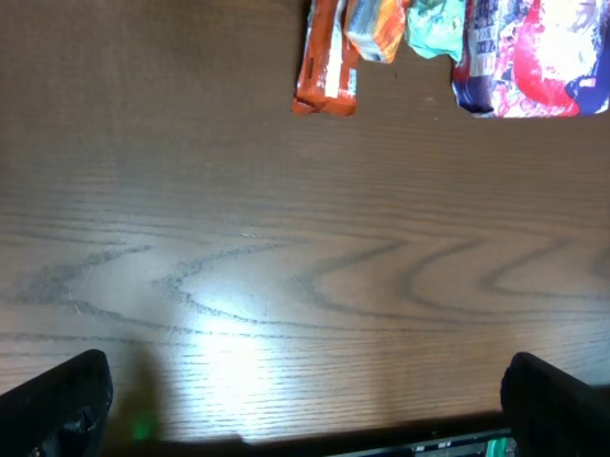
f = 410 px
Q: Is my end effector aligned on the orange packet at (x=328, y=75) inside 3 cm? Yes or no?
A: No
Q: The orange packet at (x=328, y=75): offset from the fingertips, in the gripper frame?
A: Right by 1.8 cm / up by 4.0 cm / forward by 25.5 cm
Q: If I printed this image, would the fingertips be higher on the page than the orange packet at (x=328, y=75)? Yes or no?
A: No
